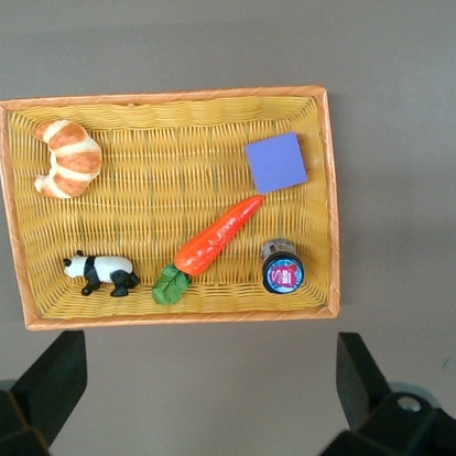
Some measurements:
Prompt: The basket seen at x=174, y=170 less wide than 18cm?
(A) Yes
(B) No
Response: (B)

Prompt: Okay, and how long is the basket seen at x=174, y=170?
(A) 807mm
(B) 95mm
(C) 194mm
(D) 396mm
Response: (D)

